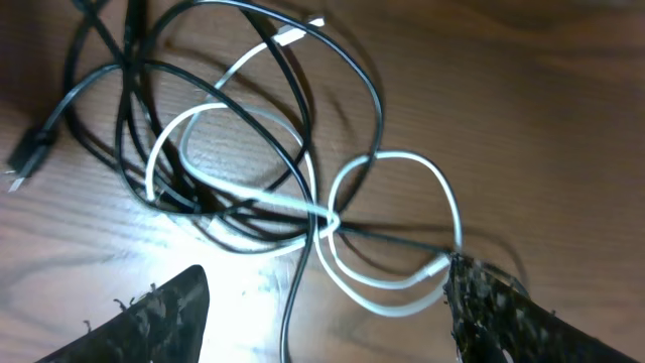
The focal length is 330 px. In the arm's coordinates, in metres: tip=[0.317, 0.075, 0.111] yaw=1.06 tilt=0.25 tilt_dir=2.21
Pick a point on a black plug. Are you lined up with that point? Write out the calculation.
Black plug: at (30, 152)
Going straight down, the gripper lands at: (300, 197)
Gap right in the picture ≈ -0.159 m
Gap up in the picture ≈ 0.030 m
Picture right, in the arm's axes = (cos(yaw), sin(yaw)) = (cos(1.06), sin(1.06)) = (0.489, 0.872)
Picture up, in the arm's axes = (-sin(yaw), cos(yaw)) = (-0.872, 0.489)
Move = gap right × picture right + gap up × picture up = -0.159 × (0.489, 0.872) + 0.030 × (-0.872, 0.489) = (-0.104, -0.124) m
Goal = tip + move = (0.317, 0.075) + (-0.104, -0.124) = (0.213, -0.049) m
Length of the move = √((-0.104)² + (-0.124)²) = 0.162 m
Lined up (within 0.02 m)? 0.162 ≥ 0.02, so no
